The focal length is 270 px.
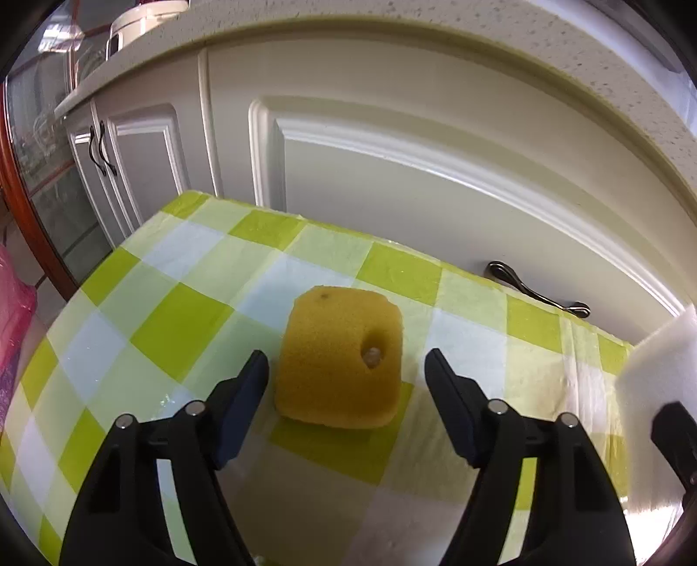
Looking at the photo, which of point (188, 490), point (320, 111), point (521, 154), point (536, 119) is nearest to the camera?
point (188, 490)

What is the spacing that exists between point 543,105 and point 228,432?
0.758 ft

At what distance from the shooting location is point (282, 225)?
20.8 cm

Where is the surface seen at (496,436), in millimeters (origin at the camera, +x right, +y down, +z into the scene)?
(42, 43, 59)

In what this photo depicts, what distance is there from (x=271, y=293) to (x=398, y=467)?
12.2 centimetres

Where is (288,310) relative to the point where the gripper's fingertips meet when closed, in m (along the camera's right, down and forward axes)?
(-0.035, -0.021, 0.025)

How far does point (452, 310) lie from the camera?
0.17 metres

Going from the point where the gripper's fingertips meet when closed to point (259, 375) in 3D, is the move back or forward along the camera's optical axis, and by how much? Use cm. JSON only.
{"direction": "back", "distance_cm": 2.7}

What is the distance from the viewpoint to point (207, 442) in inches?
2.47

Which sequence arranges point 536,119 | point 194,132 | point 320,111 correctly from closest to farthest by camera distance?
point 536,119, point 320,111, point 194,132

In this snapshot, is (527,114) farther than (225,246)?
No

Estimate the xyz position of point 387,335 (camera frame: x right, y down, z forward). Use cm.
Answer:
(1.7, 2.1, 11.5)

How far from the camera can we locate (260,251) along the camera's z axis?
18.6 centimetres

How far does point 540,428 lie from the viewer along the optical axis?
63 millimetres

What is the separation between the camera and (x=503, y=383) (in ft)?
0.44

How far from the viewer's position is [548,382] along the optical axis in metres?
0.13

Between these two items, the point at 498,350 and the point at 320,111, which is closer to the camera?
the point at 498,350

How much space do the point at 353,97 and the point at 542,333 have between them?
0.22m

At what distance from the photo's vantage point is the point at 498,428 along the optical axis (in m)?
0.06

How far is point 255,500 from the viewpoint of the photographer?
0.09 metres

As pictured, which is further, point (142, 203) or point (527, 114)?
point (142, 203)

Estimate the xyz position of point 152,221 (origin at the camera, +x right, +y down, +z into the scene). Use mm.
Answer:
(-188, -63, 204)

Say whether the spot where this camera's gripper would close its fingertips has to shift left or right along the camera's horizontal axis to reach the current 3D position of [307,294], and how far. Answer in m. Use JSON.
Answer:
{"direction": "left", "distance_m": 0.020}

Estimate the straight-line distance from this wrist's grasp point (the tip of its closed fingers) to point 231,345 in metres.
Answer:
0.06

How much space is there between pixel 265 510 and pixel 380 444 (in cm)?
6.3

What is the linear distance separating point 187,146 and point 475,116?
11.83 inches

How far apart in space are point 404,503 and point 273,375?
0.09 m
